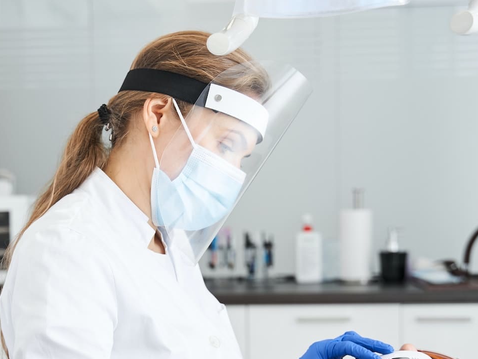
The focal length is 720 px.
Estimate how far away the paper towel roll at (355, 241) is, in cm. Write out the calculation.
Edges: (355, 208), (355, 282)
Physical size ≈ 29.3 cm
Size in pixels = 282 − 208 = 74 px
Distance = focal length × physical size ÷ size in pixels = 720 × 29.3 ÷ 74 = 285.1 cm
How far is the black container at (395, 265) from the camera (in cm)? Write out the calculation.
Edges: (393, 251), (393, 284)
Physical size ≈ 13.0 cm
Size in pixels = 284 − 251 = 33 px
Distance = focal length × physical size ÷ size in pixels = 720 × 13.0 ÷ 33 = 283.6 cm
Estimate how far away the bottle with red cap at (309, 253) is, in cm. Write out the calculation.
Edges: (309, 214), (308, 283)
Physical size ≈ 27.7 cm
Size in pixels = √((309 − 308)² + (283 − 214)²) = 69 px
Distance = focal length × physical size ÷ size in pixels = 720 × 27.7 ÷ 69 = 289.0 cm
